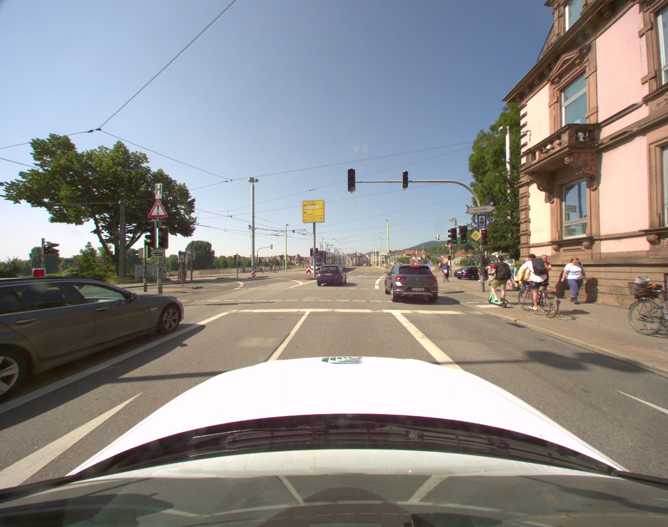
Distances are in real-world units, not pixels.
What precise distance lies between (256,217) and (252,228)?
1.66 m

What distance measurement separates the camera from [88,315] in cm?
403

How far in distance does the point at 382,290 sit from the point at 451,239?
4528 millimetres

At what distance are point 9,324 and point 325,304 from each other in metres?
7.21

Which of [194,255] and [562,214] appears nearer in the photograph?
[562,214]

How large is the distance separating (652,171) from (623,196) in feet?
3.13

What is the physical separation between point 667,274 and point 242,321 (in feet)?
29.9

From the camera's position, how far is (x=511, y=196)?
17.5 metres

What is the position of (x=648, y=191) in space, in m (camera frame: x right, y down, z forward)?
(9.15, -2.06, 7.38)

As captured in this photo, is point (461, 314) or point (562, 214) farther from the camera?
point (562, 214)

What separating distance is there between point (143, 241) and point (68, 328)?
13.2 metres

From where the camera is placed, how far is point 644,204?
7.54m

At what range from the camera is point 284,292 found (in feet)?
45.5

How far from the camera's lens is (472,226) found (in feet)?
57.4

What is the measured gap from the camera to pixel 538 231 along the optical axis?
38.5ft

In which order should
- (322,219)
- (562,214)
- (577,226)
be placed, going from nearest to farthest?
(562,214), (577,226), (322,219)

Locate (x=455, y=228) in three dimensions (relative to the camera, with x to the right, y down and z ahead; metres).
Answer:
(5.98, -1.71, 12.79)

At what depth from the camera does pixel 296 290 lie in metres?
14.5

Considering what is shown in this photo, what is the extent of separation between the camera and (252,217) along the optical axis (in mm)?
32716

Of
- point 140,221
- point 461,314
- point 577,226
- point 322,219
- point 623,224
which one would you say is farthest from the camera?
point 140,221

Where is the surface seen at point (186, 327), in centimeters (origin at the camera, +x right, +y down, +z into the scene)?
(-390, 166, 641)

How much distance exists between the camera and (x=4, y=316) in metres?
3.12

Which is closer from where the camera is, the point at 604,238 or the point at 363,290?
the point at 604,238
